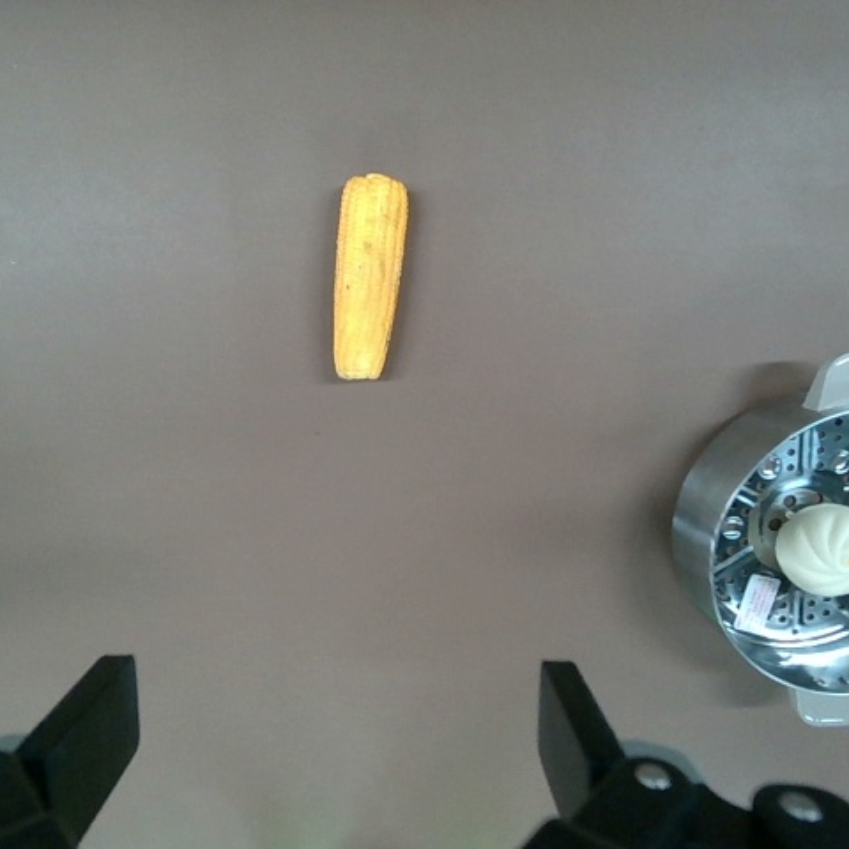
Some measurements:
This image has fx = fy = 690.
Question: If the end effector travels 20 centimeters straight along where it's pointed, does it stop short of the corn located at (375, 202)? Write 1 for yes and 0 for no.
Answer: 1

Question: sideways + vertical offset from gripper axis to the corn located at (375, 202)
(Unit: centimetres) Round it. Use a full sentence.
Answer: The planar move that aligns the end effector with the corn located at (375, 202) is 0 centimeters right and 18 centimeters up.

